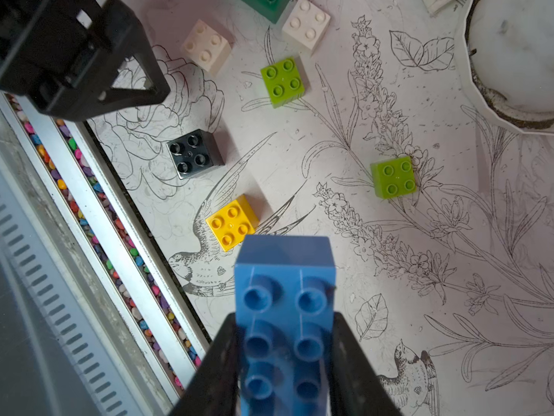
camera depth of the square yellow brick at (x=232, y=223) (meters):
0.221
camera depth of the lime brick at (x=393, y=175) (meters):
0.235
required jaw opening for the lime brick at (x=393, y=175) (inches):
1.4
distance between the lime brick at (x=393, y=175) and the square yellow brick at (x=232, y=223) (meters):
0.149
